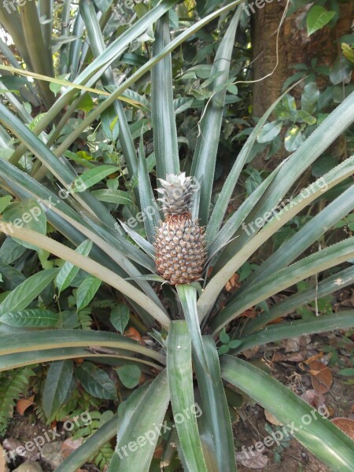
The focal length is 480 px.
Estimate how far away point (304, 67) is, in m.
1.15
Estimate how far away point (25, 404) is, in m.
1.06
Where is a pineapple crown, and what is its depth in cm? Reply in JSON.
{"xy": [176, 193], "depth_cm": 93.7}
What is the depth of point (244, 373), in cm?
83.8
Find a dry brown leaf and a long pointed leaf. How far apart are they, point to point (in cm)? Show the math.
Dry brown leaf: pixel (252, 459), depth: about 98.7 cm
Long pointed leaf: pixel (213, 121), depth: about 105.4 cm
Difference across the image: about 71.2 cm
Depth difference = 105.4 - 98.7 = 6.7 cm
Distance = sqrt(difference across the image^2 + depth difference^2) = sqrt(71.2^2 + 6.7^2) = 71.5 cm
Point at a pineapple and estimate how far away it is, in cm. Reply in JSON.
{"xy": [178, 234], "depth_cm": 94.4}
